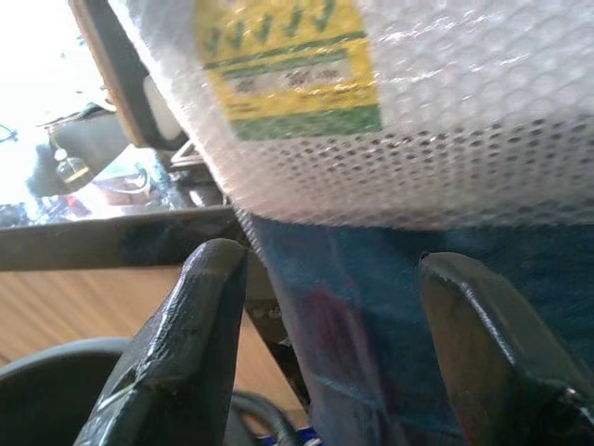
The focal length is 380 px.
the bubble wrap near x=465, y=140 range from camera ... 16.8 centimetres
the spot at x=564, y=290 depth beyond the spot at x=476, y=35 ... 8.0 centimetres
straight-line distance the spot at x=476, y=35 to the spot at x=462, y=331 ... 11.2 centimetres
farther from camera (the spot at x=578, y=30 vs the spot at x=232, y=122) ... the spot at x=232, y=122
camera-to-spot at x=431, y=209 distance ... 20.4 centimetres
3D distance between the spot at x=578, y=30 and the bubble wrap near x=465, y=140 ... 5.4 centimetres
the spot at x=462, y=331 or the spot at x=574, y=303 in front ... the spot at x=462, y=331
